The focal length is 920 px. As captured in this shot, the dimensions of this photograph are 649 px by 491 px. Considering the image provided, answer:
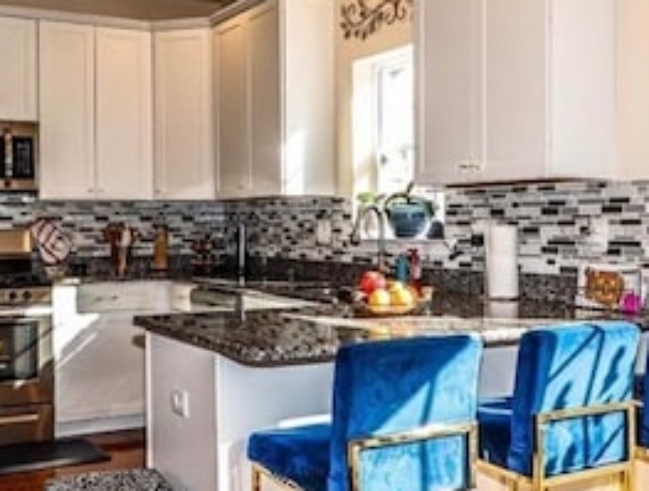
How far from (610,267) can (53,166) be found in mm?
3515

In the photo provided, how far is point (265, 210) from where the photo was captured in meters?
5.90

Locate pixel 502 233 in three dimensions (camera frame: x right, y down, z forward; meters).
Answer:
(0.71, -0.05, 3.66)

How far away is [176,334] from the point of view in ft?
8.65

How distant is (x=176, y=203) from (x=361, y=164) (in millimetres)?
1956

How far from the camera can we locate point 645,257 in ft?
10.5

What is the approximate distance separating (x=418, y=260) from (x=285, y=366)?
199cm

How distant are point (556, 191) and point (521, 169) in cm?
39

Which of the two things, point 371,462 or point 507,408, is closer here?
point 371,462

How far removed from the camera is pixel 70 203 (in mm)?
5918

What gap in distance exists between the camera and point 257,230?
600 centimetres

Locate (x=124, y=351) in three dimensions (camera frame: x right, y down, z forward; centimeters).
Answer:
(-116, 61, 539)

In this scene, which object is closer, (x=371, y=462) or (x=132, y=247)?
(x=371, y=462)

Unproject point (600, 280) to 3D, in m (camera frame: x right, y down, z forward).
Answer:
(0.99, 0.12, 3.28)

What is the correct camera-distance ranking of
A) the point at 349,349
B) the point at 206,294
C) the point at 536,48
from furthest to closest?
the point at 206,294 → the point at 536,48 → the point at 349,349

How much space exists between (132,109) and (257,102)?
101 centimetres

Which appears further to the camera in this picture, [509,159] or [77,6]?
[77,6]

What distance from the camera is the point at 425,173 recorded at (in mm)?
3773

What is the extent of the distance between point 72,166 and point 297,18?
1730 millimetres

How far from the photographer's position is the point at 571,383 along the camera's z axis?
7.83 feet

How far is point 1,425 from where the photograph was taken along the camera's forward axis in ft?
16.4

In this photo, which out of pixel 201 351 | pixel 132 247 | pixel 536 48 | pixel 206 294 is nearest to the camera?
pixel 201 351

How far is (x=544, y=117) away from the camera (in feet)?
10.3
